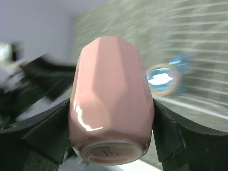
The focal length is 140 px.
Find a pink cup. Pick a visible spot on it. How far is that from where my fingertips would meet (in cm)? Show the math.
Where the fingertips would meet: pixel (111, 102), depth: about 14.9 cm
Pink cup: pixel (110, 103), depth: about 10.0 cm
Ahead = object depth - fingertip depth = 10.0 - 14.9 = -4.9 cm
Right of the fingertips: about 0.1 cm
Down from the fingertips: about -0.5 cm
Total distance = sqrt(ahead^2 + right^2 + down^2) = sqrt((-4.9)^2 + 0.1^2 + (-0.5)^2) = 4.9 cm
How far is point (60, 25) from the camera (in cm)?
87.5
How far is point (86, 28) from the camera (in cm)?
82.4
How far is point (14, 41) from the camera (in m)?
0.694
